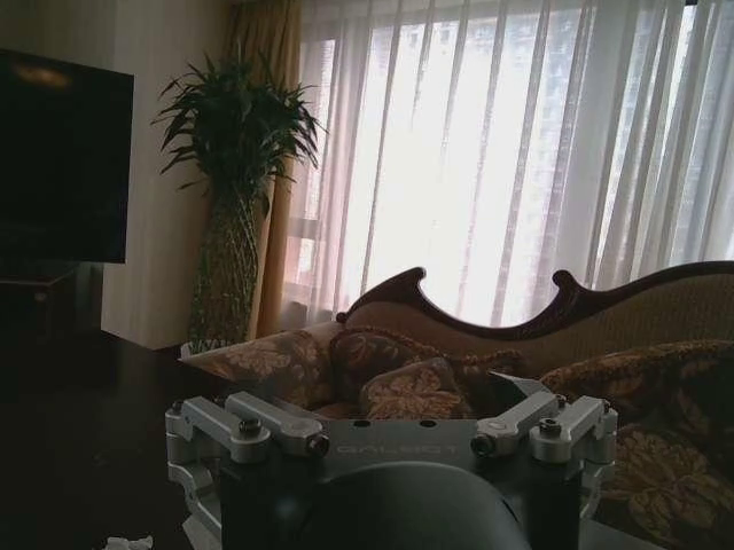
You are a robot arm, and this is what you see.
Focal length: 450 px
depth of pixel [520, 262]
Measure in meters. Digits only.
2.17
depth of pixel [47, 180]
Measure in meters. Digits only.
2.06
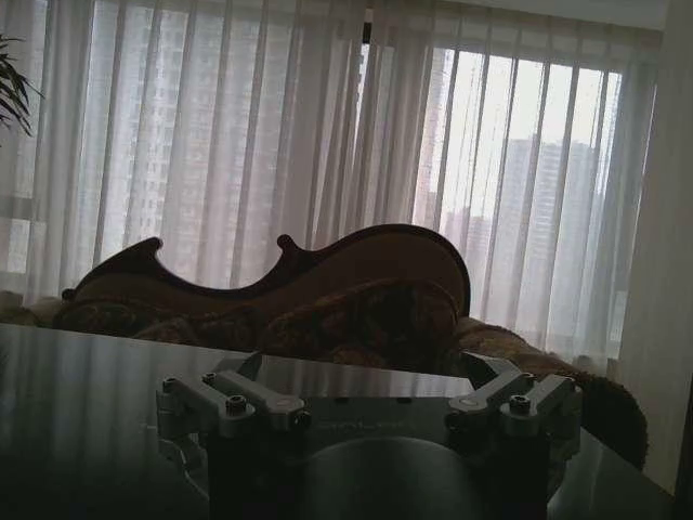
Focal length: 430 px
depth of pixel [352, 338]
Measure in meters. Digits only.
1.48
depth of pixel [482, 230]
Measure in meters. Digits only.
2.39
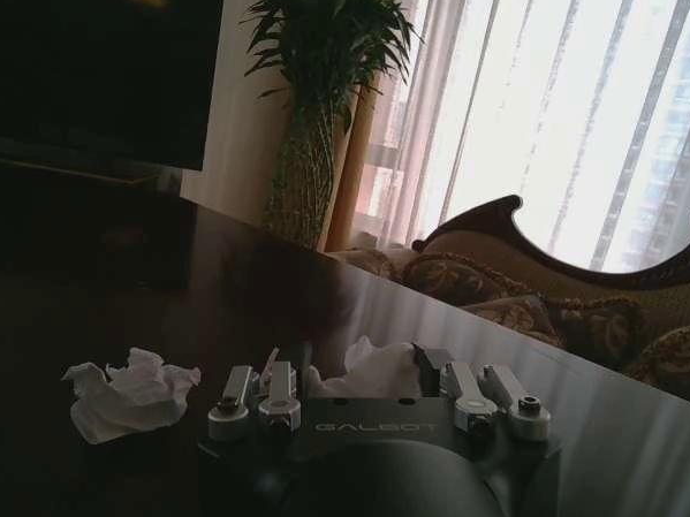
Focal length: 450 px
depth of pixel [141, 266]
Measure in meters. Digits only.
0.38
depth of pixel [374, 9]
Measure in meters. Digits only.
1.75
